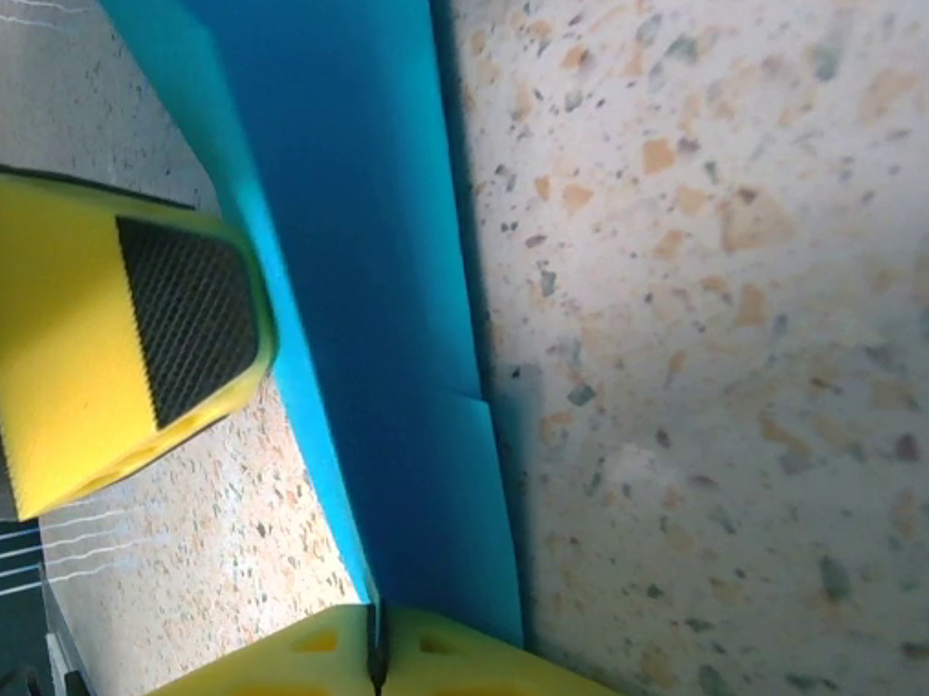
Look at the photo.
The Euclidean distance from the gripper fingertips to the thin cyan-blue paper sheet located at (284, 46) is 7 cm.
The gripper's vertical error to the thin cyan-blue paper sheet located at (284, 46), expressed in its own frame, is 7 cm up.
